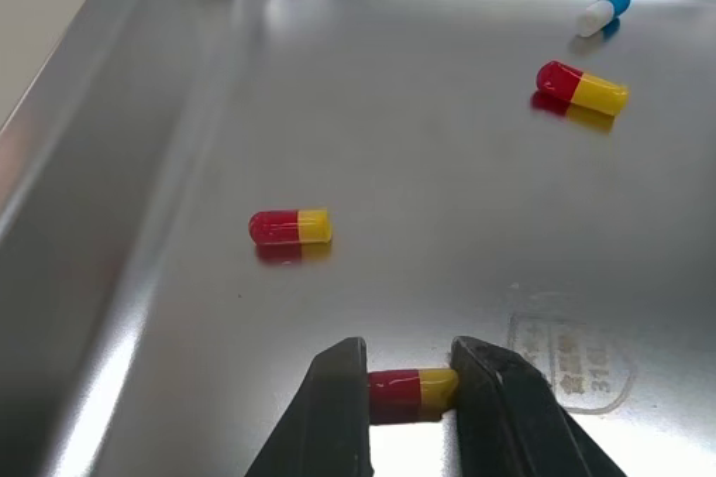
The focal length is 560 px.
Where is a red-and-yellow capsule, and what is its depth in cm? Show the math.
Pixel: (563, 82)
Opposite edges: (539, 73), (625, 105)
Size in pixels = √((625 − 539)² + (105 − 73)²) = 92 px
Actual size ≈ 2.2 cm
Distance from the camera = focal length × actual size ÷ size in pixels = 560 × 2.2 ÷ 92 = 13.4 cm
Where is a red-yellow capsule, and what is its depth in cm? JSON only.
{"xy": [427, 387], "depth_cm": 9.5}
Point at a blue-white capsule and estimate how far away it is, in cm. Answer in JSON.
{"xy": [612, 4], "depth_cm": 15.7}
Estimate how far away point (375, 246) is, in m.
0.121
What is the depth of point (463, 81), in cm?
15.4
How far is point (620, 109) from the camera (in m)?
0.136
